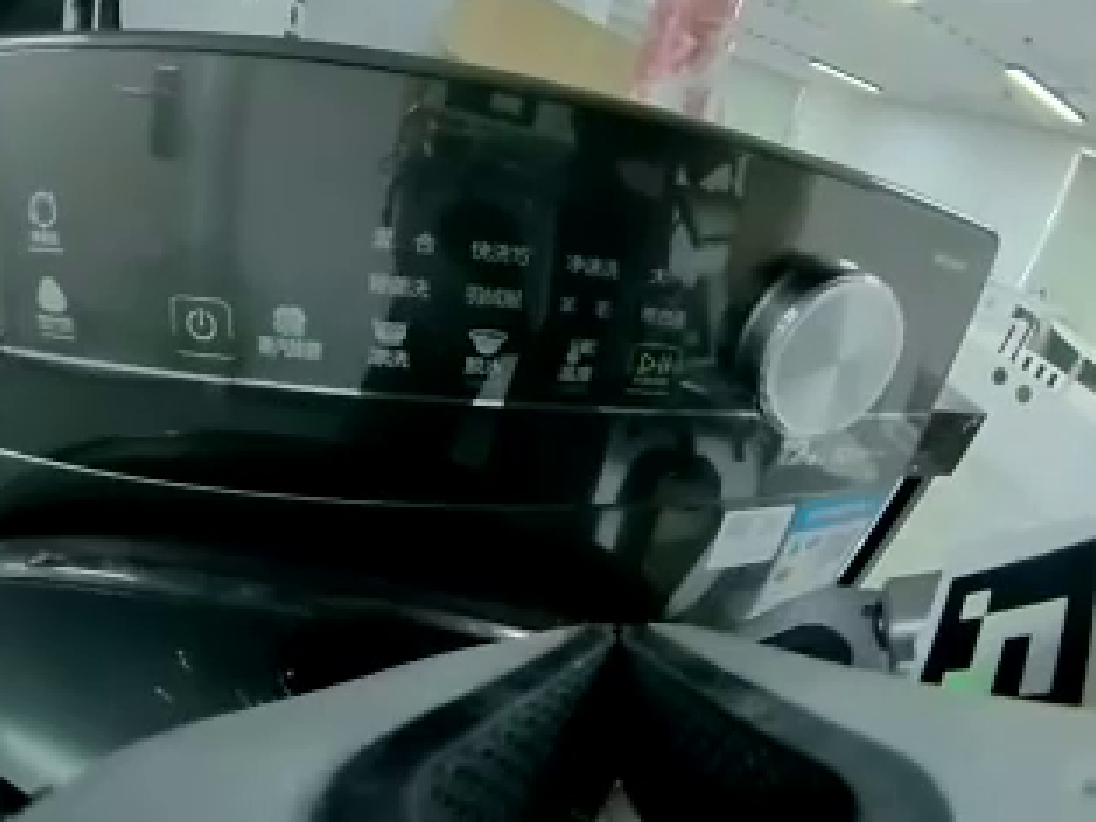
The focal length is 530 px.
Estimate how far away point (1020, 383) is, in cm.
265.5
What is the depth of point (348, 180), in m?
0.12
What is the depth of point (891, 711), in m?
0.07
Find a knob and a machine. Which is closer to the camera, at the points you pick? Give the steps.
Knob: at (828, 327), depth ~ 16.8 cm
Machine: at (204, 372), depth ~ 13.3 cm
Compare the depths: 13.3 < 16.8
Closer to the camera: machine
